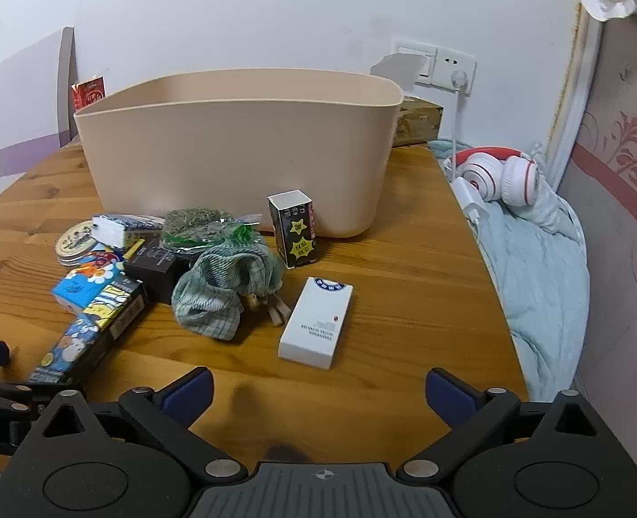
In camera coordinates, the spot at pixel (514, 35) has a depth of 20 in.
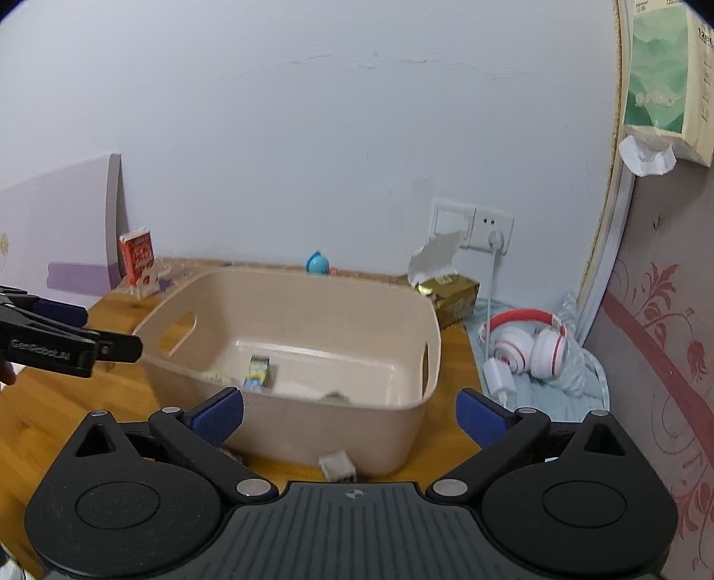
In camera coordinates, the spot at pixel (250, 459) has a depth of 12 in.
